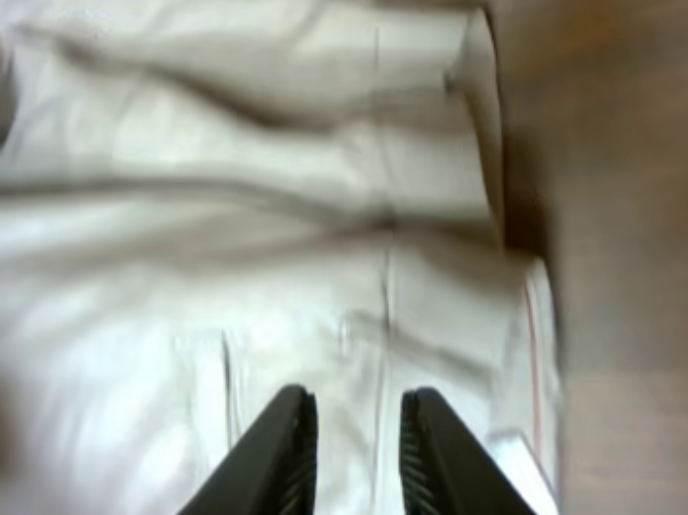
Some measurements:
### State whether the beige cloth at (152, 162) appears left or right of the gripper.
Left

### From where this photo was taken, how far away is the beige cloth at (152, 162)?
8.9 inches

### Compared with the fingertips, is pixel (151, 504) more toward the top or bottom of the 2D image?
Bottom

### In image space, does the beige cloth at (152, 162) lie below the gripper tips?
No

